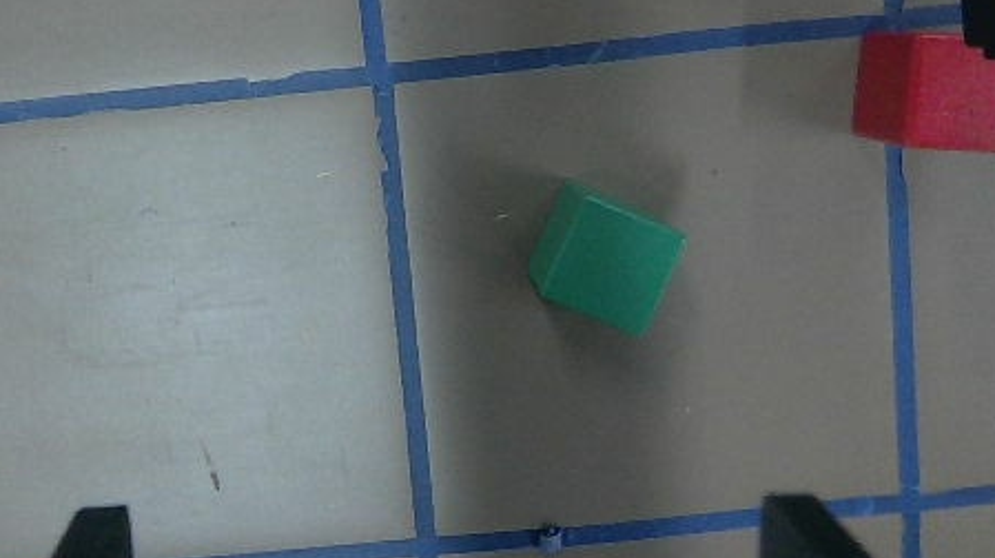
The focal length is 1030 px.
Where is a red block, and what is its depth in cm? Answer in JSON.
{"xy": [931, 94], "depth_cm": 43.5}
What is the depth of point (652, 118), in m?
0.489
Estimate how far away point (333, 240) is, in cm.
50.0
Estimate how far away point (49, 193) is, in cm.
50.0
